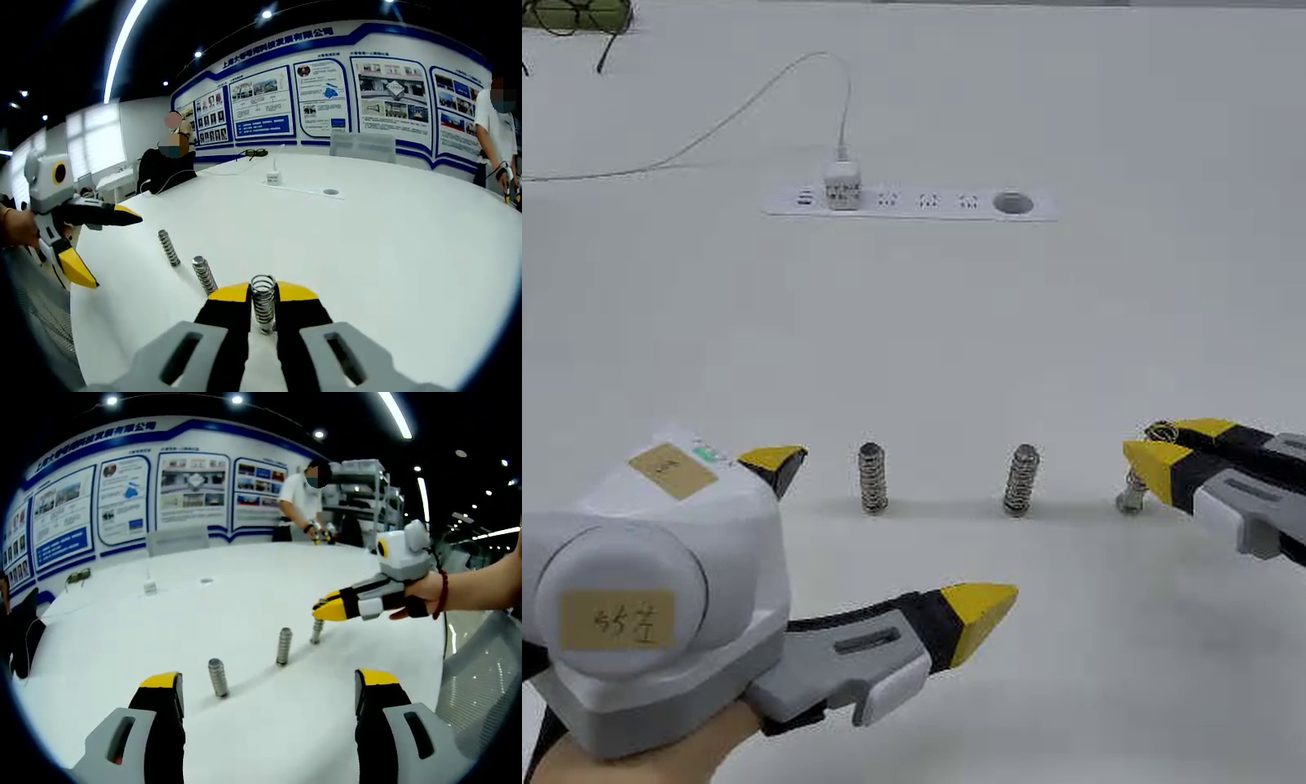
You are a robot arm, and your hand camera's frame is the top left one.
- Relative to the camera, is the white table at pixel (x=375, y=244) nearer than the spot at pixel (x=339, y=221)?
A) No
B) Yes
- B) Yes
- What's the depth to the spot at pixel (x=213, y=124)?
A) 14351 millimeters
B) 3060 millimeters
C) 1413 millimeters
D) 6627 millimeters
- B) 3060 millimeters
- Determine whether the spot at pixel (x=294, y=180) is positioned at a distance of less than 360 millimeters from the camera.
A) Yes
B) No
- B) No
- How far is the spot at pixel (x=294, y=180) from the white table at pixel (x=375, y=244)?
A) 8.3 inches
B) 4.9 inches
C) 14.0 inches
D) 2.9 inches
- C) 14.0 inches
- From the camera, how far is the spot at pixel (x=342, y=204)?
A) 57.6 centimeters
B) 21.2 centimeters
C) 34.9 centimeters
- C) 34.9 centimeters
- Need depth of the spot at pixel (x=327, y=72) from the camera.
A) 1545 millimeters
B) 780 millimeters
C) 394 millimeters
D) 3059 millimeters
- A) 1545 millimeters
